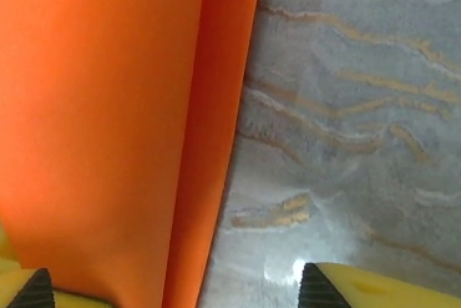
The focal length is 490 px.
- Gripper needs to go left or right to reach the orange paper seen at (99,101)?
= left
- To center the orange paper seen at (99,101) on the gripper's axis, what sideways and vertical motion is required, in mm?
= 15 to the left / 32 up
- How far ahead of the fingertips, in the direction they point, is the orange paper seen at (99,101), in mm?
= 17
